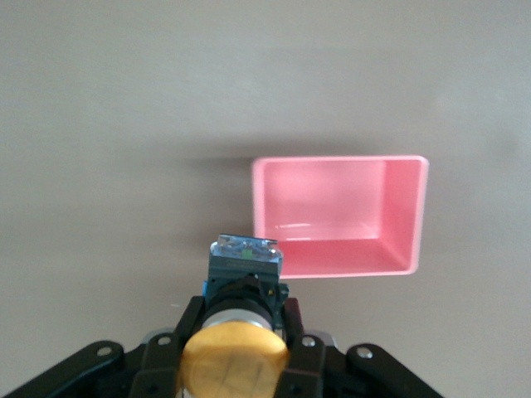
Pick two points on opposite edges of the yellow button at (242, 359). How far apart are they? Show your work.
Actual size ≈ 3.6 cm
Endpoints: (182, 359), (286, 359)
Size in the image = 286 - 182 = 104 px
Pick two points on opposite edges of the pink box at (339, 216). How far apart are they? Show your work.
Actual size ≈ 15.7 cm
Endpoints: (254, 218), (422, 216)
Size in the image = sqrt((422 - 254)^2 + (218 - 216)^2) = 168 px
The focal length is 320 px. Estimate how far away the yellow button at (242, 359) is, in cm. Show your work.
Distance = focal length * actual size / size in the image = 320 * 3.6 / 104 = 11.1 cm
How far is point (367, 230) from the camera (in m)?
0.360
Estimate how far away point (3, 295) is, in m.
0.358
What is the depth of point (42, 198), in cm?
33.6
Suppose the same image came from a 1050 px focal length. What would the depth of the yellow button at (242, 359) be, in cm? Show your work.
Distance = focal length * actual size / size in the image = 1050 * 3.6 / 104 = 36.3 cm
